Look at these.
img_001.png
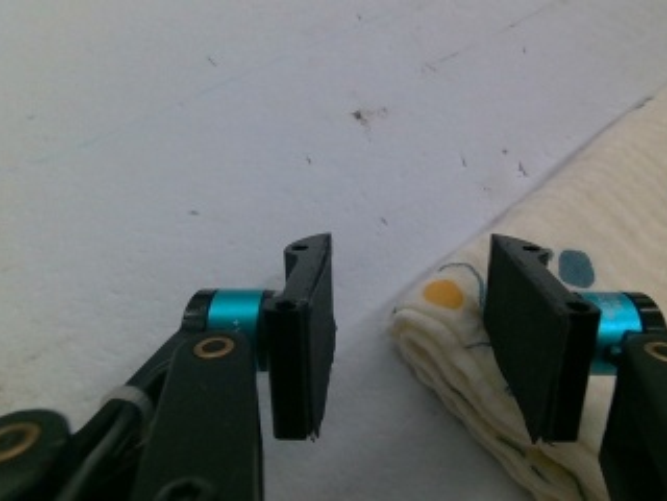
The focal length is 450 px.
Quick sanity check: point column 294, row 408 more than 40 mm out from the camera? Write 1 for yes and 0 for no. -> 1
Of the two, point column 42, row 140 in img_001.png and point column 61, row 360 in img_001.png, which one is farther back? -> Point column 42, row 140 in img_001.png
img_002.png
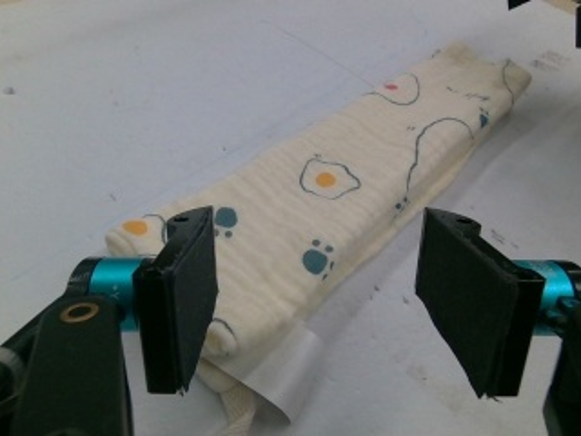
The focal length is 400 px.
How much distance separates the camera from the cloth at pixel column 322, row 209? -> Approximately 175 mm
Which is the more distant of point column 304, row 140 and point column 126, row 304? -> Point column 304, row 140
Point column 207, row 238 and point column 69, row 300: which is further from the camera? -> Point column 207, row 238
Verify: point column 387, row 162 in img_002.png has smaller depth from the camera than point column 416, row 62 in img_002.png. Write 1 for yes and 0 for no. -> 1
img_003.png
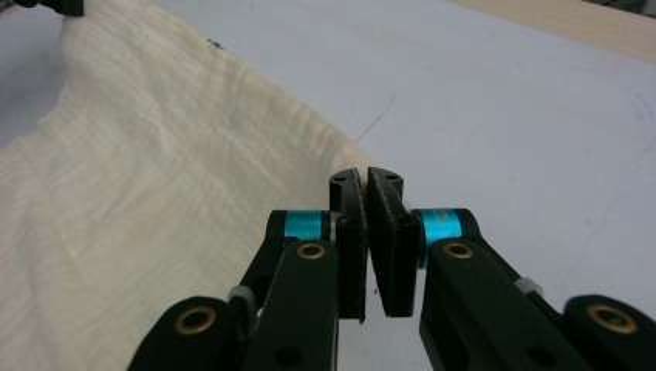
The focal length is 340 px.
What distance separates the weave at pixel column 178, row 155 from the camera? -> Approximately 226 mm
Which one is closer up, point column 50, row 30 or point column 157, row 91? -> Point column 157, row 91
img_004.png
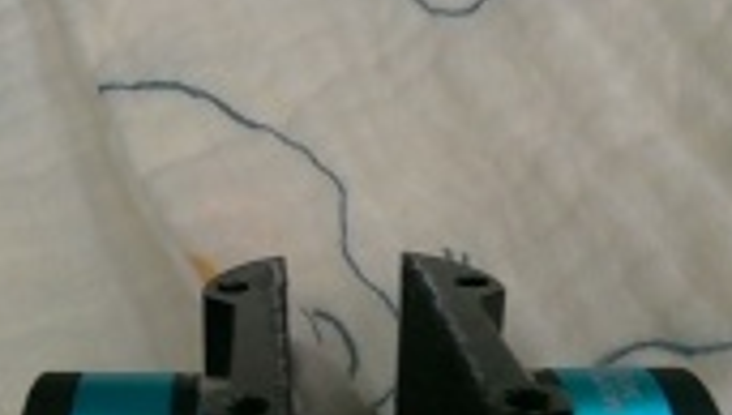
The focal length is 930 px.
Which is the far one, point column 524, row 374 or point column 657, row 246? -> Point column 657, row 246
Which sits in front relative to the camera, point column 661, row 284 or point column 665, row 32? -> Point column 661, row 284
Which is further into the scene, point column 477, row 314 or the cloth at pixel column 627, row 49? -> The cloth at pixel column 627, row 49
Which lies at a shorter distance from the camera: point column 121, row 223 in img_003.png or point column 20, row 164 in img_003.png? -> Point column 121, row 223 in img_003.png
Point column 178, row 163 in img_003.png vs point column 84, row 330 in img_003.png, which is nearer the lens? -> Point column 84, row 330 in img_003.png
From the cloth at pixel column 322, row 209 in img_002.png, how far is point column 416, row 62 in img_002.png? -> Approximately 210 mm
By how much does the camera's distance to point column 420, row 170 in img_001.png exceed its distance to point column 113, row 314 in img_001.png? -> Approximately 31 mm
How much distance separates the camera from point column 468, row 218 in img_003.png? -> Approximately 83 mm
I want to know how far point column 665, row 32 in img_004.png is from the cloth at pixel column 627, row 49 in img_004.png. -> Approximately 6 mm
